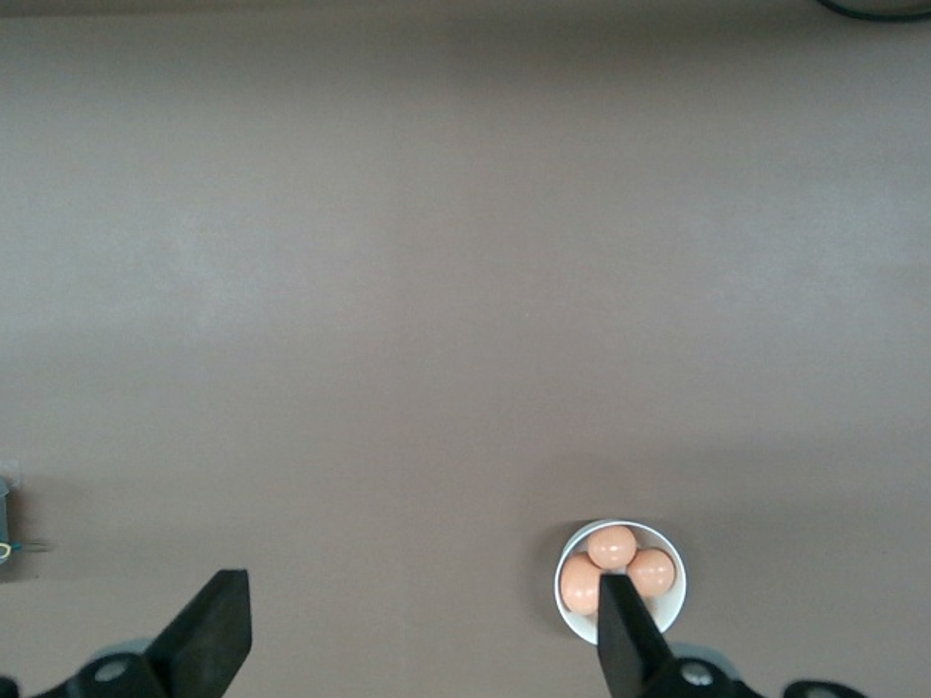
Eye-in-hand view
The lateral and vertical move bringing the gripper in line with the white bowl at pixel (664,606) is 7.6 in right and 7.8 in down.
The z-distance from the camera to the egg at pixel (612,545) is 20.7 in.
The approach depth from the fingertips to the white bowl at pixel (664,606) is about 13.8 in.
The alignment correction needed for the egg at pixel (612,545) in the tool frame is 5.6 in right and 5.4 in down.
